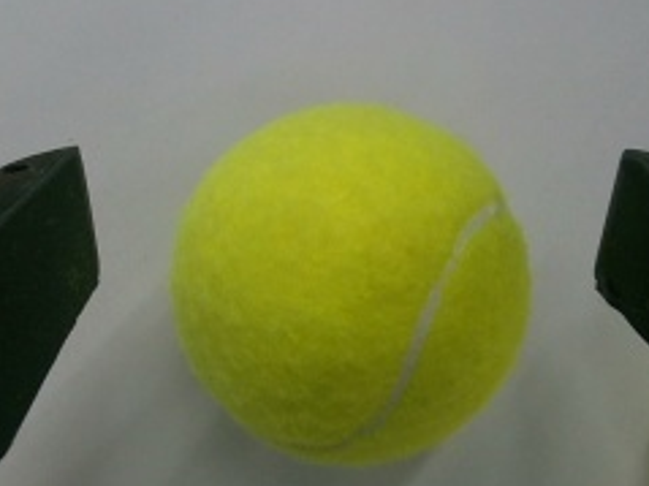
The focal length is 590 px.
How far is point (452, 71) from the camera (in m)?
0.17
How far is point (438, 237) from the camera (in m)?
0.09
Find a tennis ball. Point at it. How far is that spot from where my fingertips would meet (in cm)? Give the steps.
Where the fingertips would meet: pixel (335, 202), depth ≈ 10.8 cm
Tennis ball: pixel (351, 275), depth ≈ 8.2 cm
Ahead = object depth − fingertip depth = 8.2 − 10.8 = -2.6 cm
Right of the fingertips ≈ 0.1 cm
Down from the fingertips ≈ 1.1 cm
Distance = √(ahead² + right² + down²) = √((-2.6)² + 0.1² + 1.1²) = 2.8 cm
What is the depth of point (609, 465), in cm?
14.1
